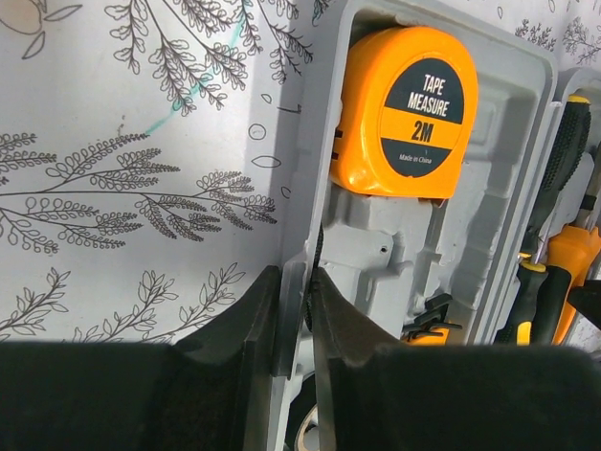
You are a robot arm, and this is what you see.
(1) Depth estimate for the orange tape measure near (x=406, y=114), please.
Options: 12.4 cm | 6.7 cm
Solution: 12.4 cm
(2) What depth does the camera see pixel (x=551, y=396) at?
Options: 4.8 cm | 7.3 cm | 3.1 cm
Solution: 3.1 cm
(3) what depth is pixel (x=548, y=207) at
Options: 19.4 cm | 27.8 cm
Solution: 19.4 cm
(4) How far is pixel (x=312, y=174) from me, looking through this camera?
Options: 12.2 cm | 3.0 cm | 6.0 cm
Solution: 12.2 cm
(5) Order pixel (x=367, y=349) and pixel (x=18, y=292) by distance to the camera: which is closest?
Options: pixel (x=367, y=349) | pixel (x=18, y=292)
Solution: pixel (x=367, y=349)
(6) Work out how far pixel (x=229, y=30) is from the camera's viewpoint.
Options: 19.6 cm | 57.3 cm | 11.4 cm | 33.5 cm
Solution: 11.4 cm
